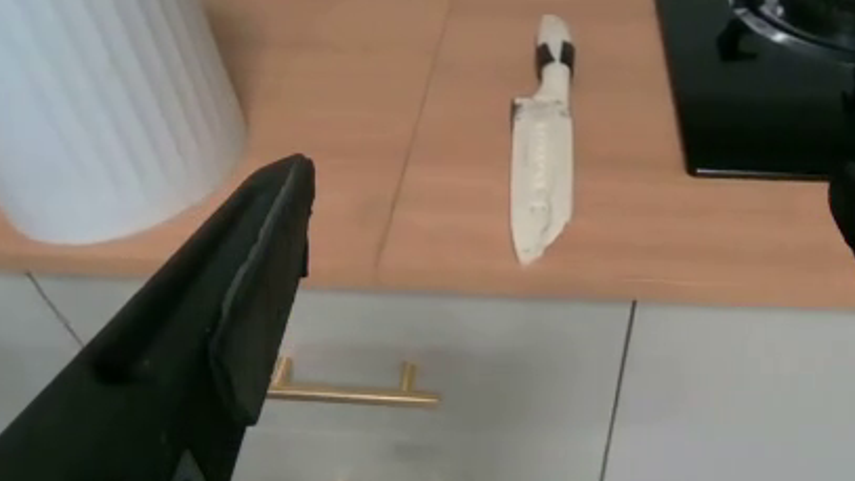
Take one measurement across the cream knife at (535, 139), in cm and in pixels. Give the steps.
Physical size ≈ 4.2 cm
Opposite edges: (513, 139), (572, 140)
Size in pixels = √((572 - 513)² + (140 - 139)²) = 59 px
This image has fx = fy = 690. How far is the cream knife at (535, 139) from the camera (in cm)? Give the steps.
Distance = focal length · physical size / size in pixels = 690 · 4.2 / 59 = 49.1 cm
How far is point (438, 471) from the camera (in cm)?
69.9
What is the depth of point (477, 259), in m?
0.426
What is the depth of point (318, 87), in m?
0.553
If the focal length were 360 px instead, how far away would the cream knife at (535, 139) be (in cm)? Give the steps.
Distance = focal length · physical size / size in pixels = 360 · 4.2 / 59 = 25.6 cm
